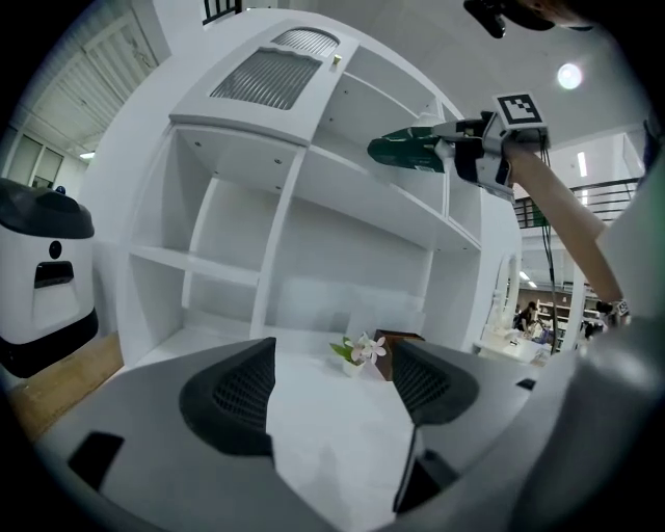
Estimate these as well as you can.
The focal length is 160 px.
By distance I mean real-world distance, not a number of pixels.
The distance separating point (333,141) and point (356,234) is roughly 37.3 cm.
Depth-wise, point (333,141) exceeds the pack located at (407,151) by 26.4 cm.
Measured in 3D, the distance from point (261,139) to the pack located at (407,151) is 26.7 cm.
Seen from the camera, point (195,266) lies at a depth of 20.1 cm.
